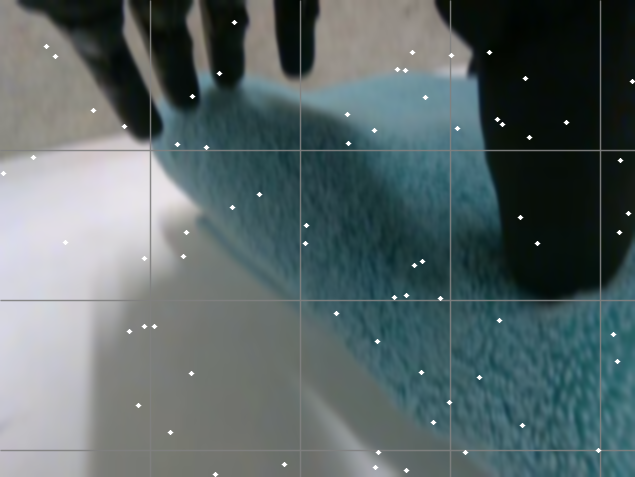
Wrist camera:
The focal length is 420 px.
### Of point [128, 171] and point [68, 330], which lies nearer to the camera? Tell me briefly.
The closer one is point [68, 330].

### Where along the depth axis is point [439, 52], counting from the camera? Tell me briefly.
It's about 30 inches away.

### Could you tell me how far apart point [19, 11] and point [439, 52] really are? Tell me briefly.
The distance is about 25 inches.

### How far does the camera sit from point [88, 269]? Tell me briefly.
I'd say 11 inches.

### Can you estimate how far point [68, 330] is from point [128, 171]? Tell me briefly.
10 inches

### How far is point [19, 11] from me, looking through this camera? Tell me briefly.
The depth is 19 inches.

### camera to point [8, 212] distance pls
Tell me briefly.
Looks like 14 inches.

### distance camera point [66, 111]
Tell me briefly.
Estimated at 21 inches.

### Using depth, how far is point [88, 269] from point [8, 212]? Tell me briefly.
About 7 inches apart.

